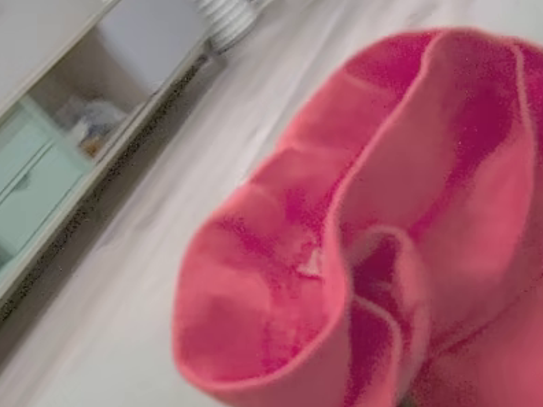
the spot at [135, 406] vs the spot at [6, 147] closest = The spot at [135, 406]
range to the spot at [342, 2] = 9 feet
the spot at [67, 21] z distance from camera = 10 feet
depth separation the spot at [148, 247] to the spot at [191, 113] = 3 feet
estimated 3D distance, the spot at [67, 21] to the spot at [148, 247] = 5 feet
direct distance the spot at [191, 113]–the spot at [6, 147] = 3 feet
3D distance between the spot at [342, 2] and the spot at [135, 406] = 8 feet
